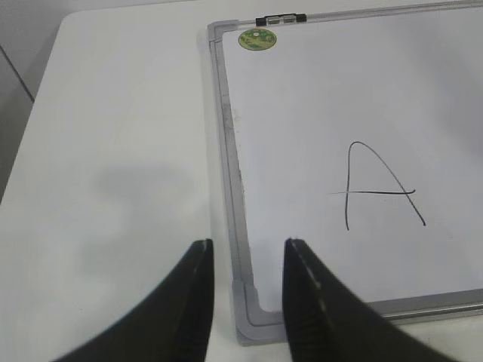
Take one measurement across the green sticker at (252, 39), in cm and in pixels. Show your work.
Actual size: about 6.1 cm
Endpoints: (238, 39), (276, 39)
Apparent size = 276 - 238 = 38 px
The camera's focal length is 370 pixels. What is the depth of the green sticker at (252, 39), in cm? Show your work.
Depth = focal length * actual size / apparent size = 370 * 6.1 / 38 = 59.4 cm
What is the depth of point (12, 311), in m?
0.340
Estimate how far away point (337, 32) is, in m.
0.612
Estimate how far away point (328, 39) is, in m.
0.598
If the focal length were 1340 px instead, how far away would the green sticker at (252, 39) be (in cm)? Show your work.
Depth = focal length * actual size / apparent size = 1340 * 6.1 / 38 = 215.1 cm
